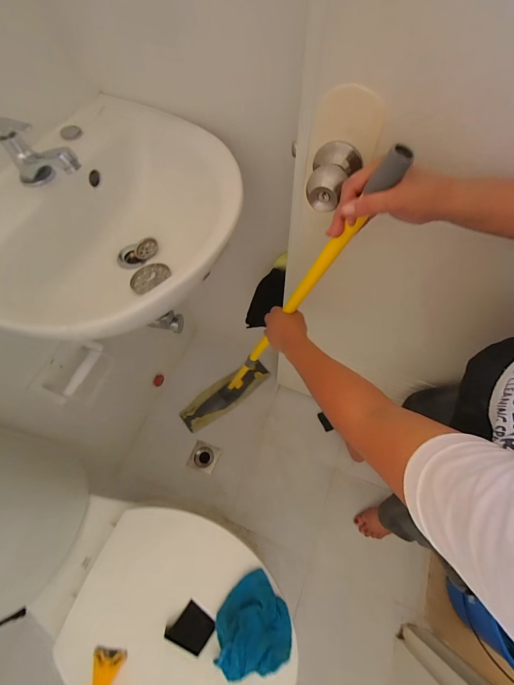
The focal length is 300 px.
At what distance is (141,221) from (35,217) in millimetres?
167

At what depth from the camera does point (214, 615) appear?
0.585 metres

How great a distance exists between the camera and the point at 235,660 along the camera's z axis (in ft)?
1.783

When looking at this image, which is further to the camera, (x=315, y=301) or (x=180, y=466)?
(x=180, y=466)

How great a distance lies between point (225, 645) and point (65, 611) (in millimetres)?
352

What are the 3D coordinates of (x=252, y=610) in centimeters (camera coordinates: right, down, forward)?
(-0.9, 51.2, 57.3)

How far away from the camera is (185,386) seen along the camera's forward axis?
4.125 feet

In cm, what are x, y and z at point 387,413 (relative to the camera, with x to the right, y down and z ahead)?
(13.9, 7.6, 32.0)

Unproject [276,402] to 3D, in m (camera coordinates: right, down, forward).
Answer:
(0.077, 0.245, 1.217)

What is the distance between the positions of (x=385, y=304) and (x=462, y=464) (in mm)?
485

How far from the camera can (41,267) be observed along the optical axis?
53.2 centimetres

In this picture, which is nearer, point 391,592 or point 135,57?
point 135,57

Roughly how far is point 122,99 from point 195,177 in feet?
0.721

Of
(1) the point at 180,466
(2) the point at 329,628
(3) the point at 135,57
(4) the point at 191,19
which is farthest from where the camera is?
(1) the point at 180,466

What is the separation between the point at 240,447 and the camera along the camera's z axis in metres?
1.150

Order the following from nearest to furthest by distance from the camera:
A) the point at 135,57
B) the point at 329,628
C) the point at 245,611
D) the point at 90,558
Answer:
the point at 135,57
the point at 245,611
the point at 90,558
the point at 329,628

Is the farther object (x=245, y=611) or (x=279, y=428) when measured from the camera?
(x=279, y=428)

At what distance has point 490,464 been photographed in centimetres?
17.6

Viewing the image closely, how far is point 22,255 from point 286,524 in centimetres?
105.6

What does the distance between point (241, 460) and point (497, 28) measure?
3.823ft

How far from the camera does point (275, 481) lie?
3.613 feet

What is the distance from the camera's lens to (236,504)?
1.048 meters

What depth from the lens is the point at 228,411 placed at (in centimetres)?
119.3
